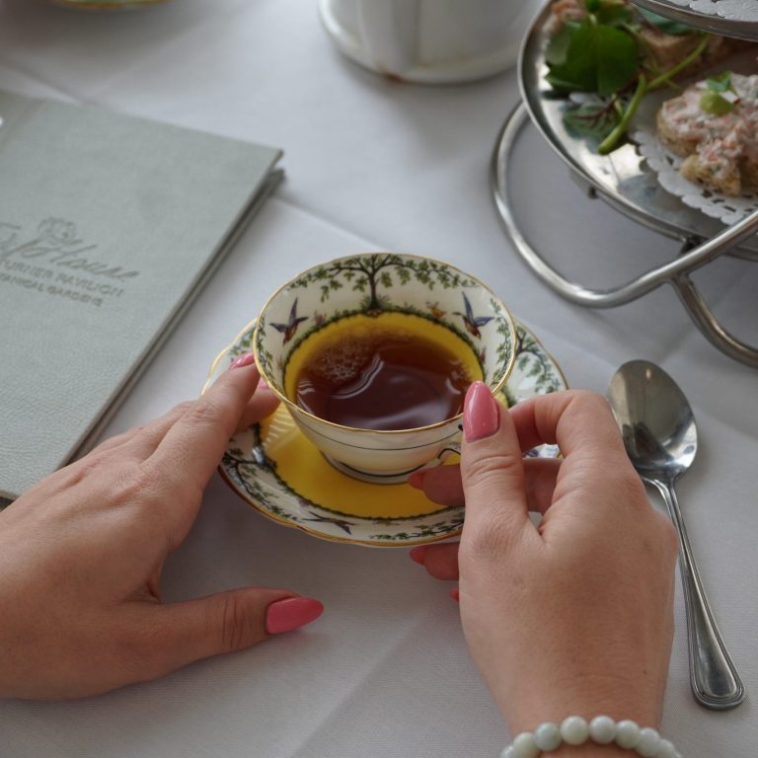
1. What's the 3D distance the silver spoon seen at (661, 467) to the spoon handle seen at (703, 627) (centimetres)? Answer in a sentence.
That's roughly 7.3 centimeters.
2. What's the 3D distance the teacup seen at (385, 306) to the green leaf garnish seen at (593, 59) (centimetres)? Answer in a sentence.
That's roughly 19.0 centimeters.
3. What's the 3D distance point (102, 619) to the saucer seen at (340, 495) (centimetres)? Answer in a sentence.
That's roughly 10.1 centimeters.
